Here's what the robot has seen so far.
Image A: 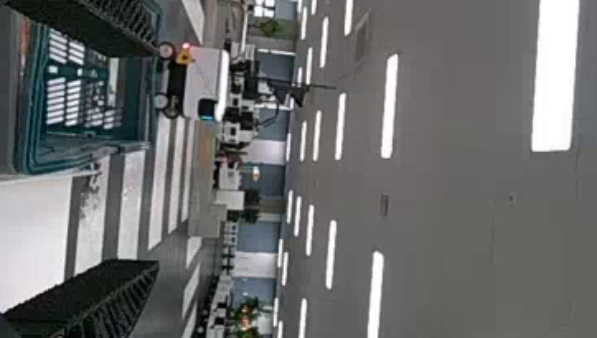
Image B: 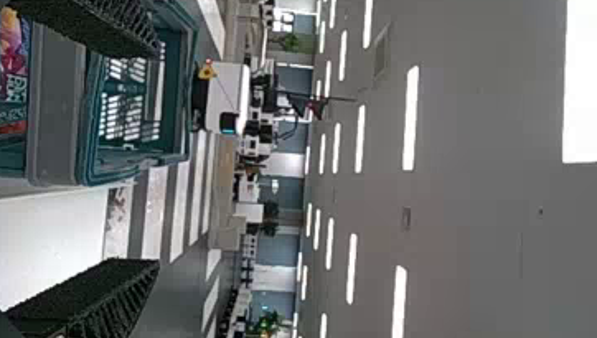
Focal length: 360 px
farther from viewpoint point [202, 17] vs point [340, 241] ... Point [340, 241].
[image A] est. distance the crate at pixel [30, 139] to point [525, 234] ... 2.47 m.
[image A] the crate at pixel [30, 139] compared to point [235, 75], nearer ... The crate at pixel [30, 139].
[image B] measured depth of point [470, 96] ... 3.11 m.
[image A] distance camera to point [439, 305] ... 3.01 m.
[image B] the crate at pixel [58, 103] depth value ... 0.23 m.
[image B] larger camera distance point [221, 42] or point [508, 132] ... Point [221, 42].
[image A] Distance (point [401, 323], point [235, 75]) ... 6.80 m.
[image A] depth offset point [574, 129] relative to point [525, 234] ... -0.29 m.
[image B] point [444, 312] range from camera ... 3.26 m.
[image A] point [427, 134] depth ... 3.44 m.
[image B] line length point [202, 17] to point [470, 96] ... 3.34 m.
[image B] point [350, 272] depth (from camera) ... 6.57 m.
